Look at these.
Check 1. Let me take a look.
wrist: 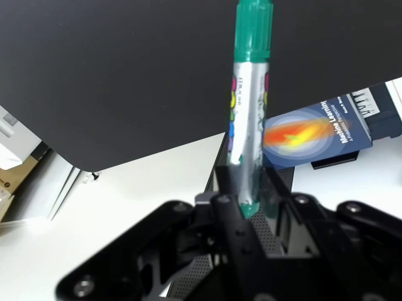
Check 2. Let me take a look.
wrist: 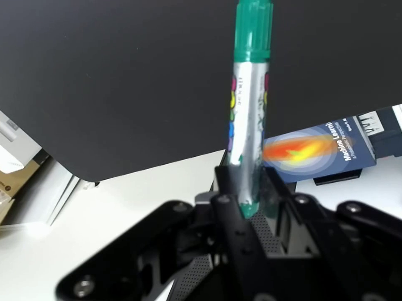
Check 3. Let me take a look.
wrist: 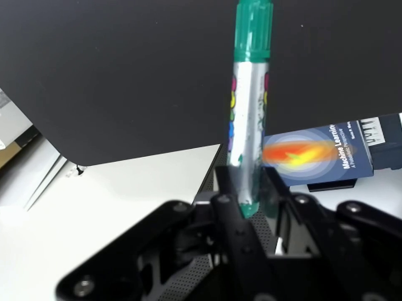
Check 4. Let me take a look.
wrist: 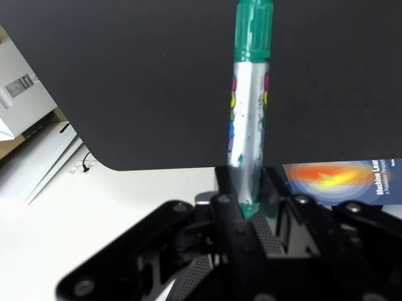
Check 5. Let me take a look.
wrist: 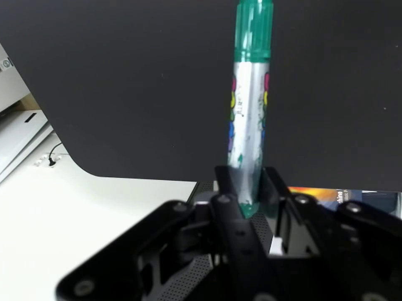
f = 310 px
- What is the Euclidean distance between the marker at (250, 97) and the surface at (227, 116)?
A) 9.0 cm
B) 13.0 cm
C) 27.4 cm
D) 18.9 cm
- C
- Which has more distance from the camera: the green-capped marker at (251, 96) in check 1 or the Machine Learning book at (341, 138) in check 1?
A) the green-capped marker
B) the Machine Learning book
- B
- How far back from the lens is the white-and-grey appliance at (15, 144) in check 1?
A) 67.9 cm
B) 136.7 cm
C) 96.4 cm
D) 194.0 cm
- B
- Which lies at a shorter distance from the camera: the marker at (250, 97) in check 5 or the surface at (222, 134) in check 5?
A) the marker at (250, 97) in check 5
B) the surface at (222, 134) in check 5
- A
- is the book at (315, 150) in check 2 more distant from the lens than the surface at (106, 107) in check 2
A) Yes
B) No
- A
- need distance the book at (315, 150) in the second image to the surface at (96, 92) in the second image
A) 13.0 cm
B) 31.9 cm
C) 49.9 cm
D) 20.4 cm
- C
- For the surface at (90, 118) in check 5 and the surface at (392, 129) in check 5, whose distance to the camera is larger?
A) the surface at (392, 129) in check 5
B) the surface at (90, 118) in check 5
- B
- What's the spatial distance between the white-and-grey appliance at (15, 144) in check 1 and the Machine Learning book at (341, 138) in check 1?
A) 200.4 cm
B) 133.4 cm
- B
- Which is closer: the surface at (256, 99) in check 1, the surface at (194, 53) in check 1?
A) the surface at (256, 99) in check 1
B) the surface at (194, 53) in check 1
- A
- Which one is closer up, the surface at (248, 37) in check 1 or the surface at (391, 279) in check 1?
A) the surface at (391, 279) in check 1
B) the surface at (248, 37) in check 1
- A
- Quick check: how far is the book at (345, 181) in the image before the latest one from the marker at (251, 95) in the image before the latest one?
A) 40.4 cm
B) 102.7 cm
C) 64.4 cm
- C
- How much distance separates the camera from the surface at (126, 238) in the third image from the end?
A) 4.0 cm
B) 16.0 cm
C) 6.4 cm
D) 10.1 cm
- D
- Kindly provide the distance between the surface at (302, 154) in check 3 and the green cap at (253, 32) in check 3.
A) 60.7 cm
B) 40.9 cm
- A
